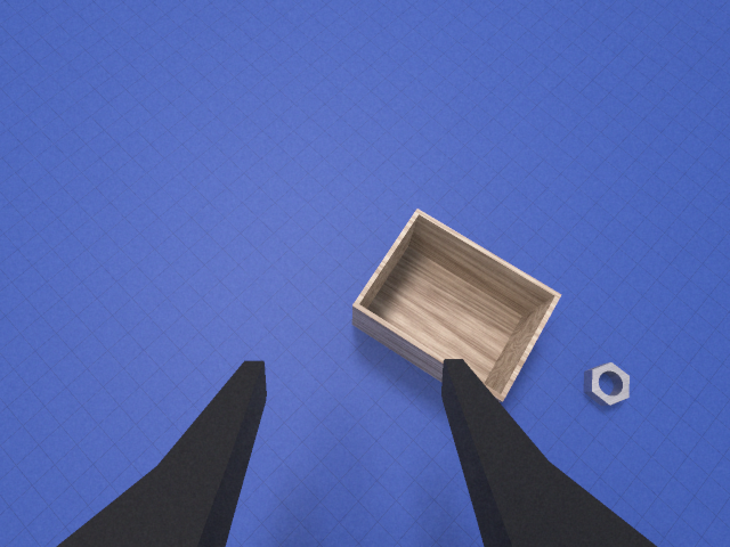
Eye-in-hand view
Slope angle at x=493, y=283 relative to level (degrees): 90
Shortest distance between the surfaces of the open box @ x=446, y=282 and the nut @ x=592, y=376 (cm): 3.4
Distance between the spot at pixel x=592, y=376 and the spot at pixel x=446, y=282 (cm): 7.5
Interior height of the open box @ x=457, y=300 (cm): 3.9
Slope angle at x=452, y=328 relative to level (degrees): 0
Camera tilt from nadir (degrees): 16
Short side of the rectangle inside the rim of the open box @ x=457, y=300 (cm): 4.4
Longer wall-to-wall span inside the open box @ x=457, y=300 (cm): 6.1
